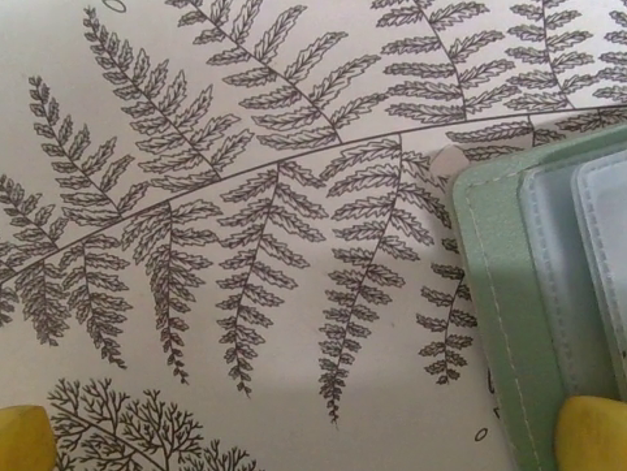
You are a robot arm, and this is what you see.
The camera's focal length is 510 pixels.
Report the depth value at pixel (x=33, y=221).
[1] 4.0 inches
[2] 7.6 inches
1
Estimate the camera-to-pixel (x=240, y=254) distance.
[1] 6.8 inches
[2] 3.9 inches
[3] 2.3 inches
2
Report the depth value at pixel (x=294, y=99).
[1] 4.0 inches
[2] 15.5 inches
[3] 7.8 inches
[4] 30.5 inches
1
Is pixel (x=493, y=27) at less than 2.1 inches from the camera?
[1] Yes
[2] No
2
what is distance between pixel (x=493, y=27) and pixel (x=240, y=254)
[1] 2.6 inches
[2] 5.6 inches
1
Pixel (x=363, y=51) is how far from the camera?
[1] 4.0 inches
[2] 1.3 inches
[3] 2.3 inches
1
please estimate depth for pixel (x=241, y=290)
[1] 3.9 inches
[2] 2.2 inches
1
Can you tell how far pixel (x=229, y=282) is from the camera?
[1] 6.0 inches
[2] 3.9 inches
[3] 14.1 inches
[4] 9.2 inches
2
